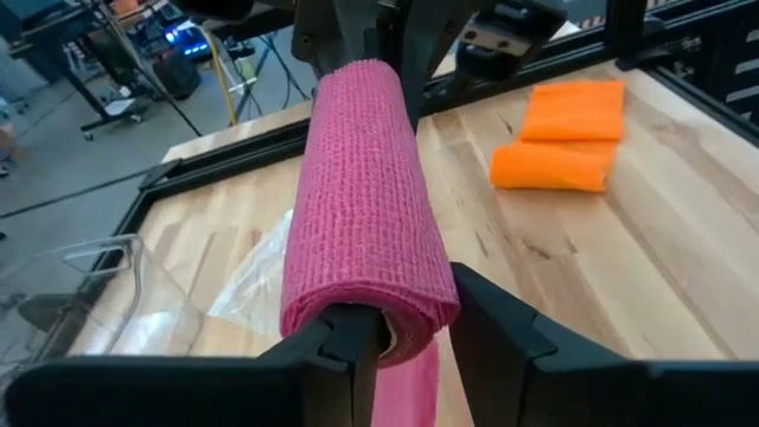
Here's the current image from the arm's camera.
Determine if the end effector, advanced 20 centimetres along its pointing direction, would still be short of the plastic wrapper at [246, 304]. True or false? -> True.
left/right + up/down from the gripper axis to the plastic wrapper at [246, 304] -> Left 152 millimetres / down 164 millimetres.
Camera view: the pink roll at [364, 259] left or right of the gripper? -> Left.
